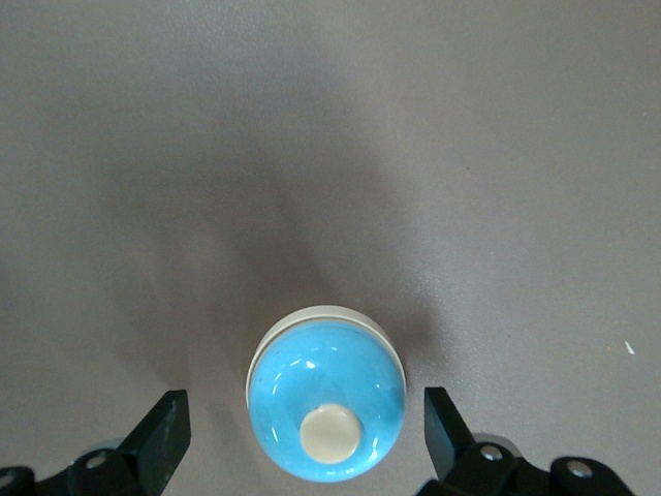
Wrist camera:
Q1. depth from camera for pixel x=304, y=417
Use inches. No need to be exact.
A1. 5in

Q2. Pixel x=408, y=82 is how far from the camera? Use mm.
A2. 161mm

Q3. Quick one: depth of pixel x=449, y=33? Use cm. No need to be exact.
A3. 16cm

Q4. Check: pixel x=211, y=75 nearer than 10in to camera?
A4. Yes

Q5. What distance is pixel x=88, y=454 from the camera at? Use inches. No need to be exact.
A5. 4in

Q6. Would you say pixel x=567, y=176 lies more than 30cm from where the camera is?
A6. No

